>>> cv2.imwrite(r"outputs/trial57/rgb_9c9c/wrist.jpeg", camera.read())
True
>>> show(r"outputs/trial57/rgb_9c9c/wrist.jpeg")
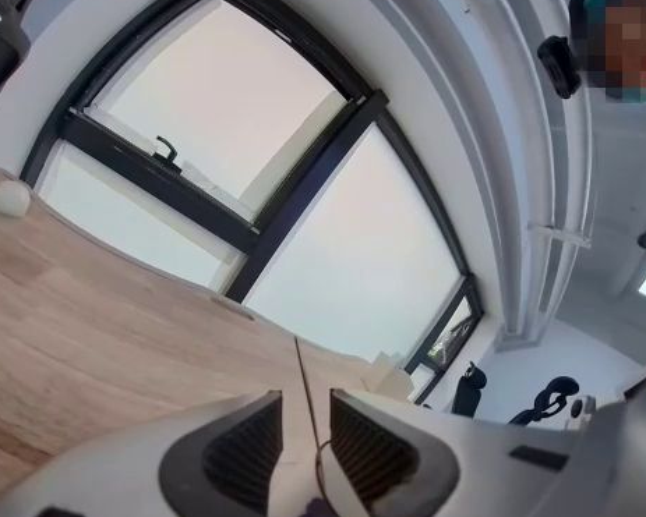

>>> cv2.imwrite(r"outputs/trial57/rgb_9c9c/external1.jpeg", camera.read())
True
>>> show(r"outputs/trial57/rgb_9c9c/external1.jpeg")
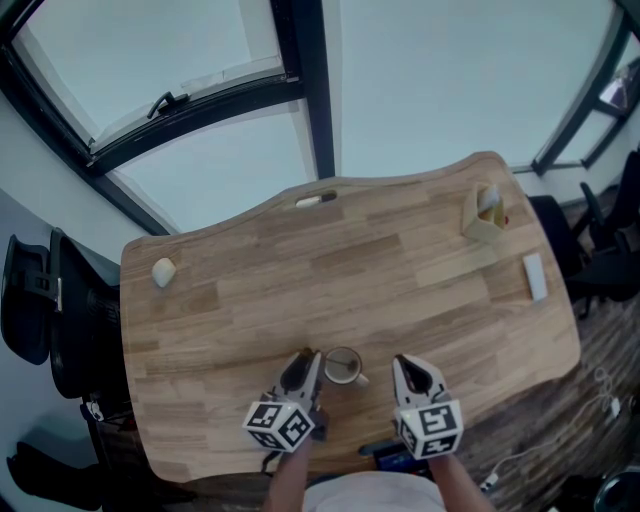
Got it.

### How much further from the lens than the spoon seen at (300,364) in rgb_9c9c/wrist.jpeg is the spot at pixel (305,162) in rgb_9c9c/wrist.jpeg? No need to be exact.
15 inches

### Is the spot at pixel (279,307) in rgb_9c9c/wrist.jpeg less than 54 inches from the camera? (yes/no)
yes

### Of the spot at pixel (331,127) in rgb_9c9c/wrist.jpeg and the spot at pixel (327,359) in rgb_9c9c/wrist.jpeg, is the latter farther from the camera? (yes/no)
no

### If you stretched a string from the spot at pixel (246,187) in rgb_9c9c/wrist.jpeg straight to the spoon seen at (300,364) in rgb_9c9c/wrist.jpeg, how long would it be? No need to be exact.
26 inches

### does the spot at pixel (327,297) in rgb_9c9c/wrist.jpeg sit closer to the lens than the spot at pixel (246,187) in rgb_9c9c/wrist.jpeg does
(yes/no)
no

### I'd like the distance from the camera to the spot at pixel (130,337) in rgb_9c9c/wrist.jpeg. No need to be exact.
6 inches

